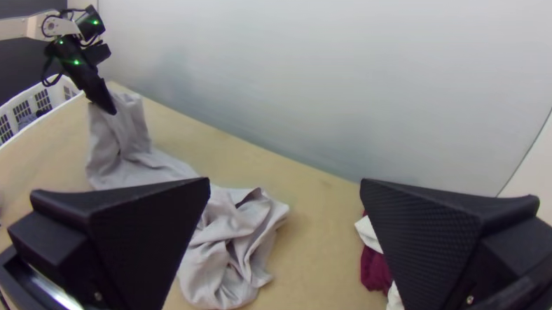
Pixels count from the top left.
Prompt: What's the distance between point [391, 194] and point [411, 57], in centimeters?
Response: approx. 55 centimeters

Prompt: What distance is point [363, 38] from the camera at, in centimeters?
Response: approx. 50 centimeters

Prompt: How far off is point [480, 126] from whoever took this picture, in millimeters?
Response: approx. 482 millimeters

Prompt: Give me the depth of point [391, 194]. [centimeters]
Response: approx. 8 centimeters

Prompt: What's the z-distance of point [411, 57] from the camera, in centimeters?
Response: approx. 48 centimeters

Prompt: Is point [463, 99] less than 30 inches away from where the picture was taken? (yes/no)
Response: yes

